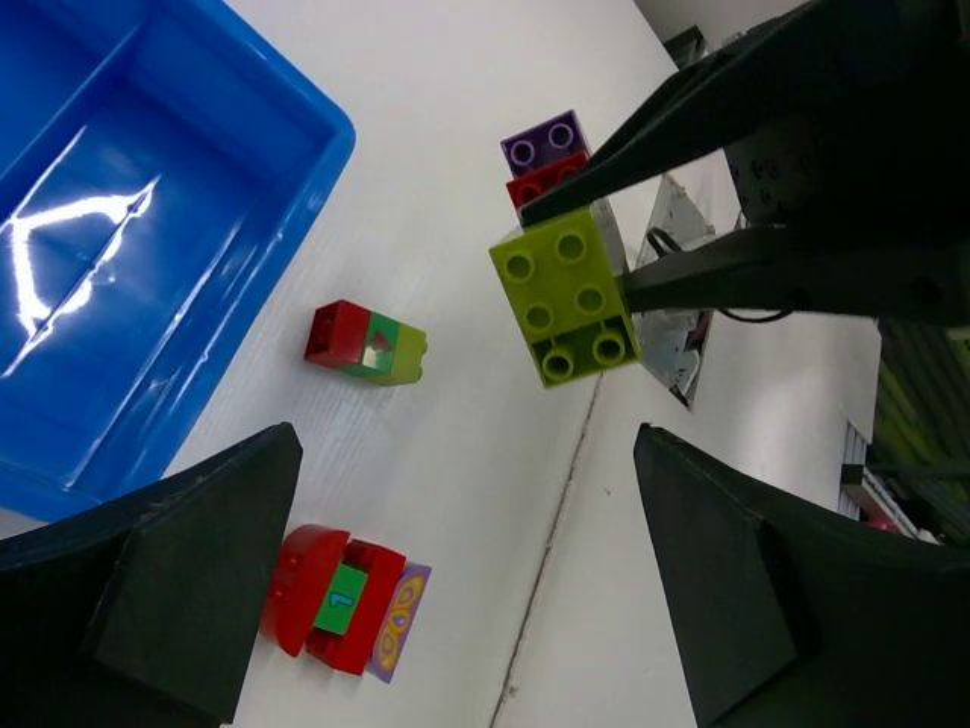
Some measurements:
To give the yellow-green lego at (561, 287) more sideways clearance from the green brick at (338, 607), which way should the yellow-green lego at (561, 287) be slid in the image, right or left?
Right
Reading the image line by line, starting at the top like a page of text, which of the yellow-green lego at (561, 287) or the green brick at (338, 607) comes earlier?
The yellow-green lego
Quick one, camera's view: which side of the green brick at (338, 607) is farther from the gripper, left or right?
Left
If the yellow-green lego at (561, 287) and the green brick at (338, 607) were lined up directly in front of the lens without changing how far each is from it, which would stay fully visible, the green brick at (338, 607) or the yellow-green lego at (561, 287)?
The yellow-green lego
